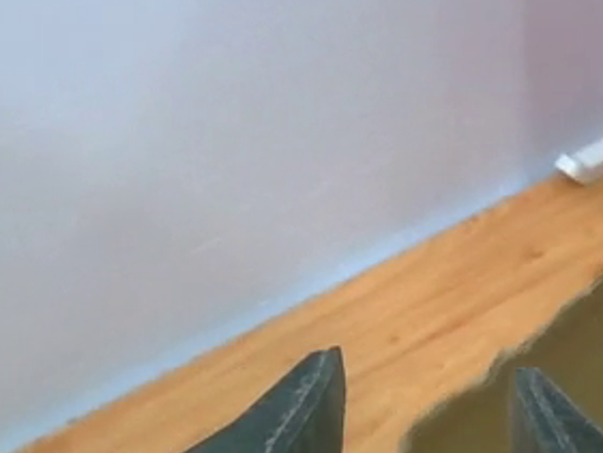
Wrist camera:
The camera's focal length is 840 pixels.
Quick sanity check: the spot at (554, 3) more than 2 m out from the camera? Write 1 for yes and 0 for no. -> 0
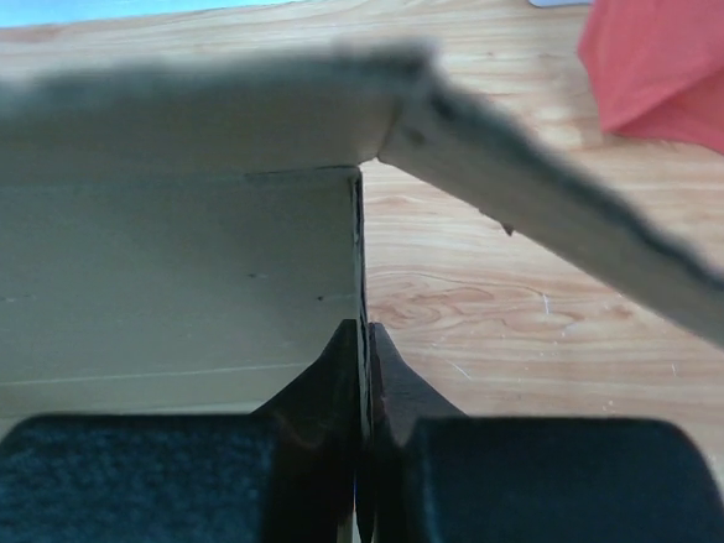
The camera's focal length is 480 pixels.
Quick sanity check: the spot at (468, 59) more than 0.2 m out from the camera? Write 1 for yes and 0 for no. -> 1
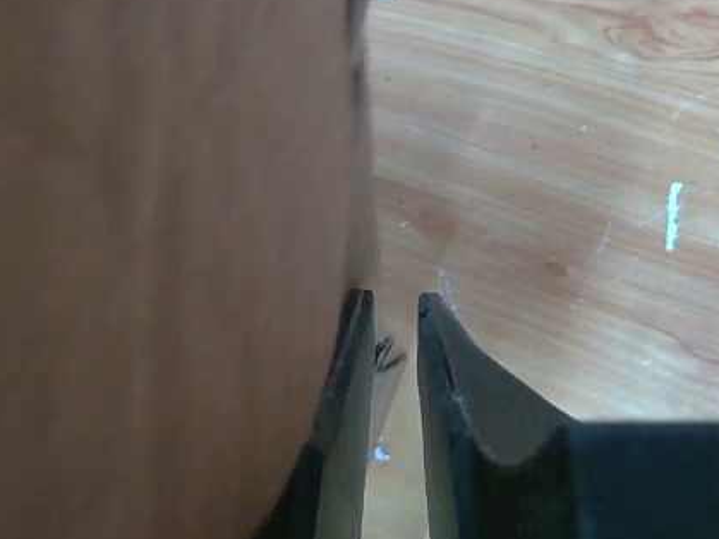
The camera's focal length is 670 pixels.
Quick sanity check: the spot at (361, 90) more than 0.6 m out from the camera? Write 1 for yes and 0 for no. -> 0
